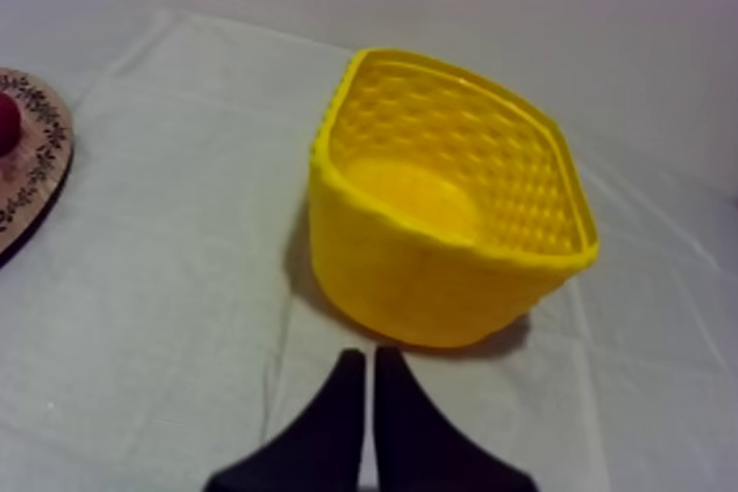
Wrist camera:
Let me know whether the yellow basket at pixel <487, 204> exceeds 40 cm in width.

Nope

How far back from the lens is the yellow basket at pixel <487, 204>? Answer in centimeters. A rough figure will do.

Roughly 44 cm

